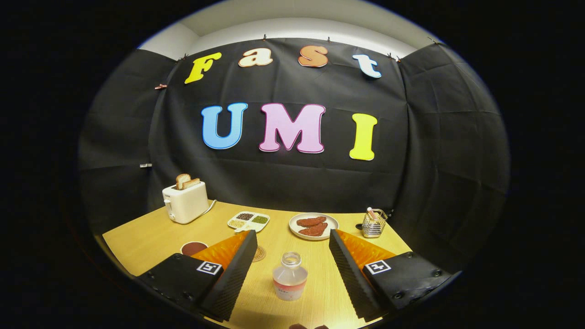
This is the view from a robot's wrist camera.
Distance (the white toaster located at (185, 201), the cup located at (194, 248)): 302 millimetres
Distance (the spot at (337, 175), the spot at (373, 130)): 369 millimetres
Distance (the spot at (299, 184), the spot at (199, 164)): 619 millimetres
